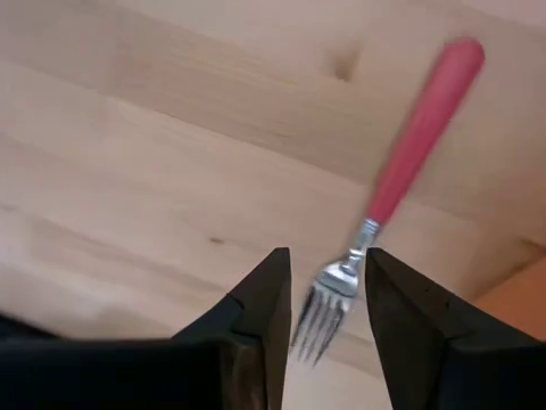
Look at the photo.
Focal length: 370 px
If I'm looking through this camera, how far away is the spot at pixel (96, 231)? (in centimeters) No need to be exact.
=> Roughly 26 cm.
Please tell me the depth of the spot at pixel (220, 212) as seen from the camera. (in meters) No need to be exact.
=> Approximately 0.23 m.
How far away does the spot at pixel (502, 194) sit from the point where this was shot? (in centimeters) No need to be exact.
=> 19 cm, roughly.
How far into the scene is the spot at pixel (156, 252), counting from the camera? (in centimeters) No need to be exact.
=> 25 cm, roughly.
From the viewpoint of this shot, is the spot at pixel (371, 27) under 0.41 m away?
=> Yes.
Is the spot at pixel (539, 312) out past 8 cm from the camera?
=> Yes.
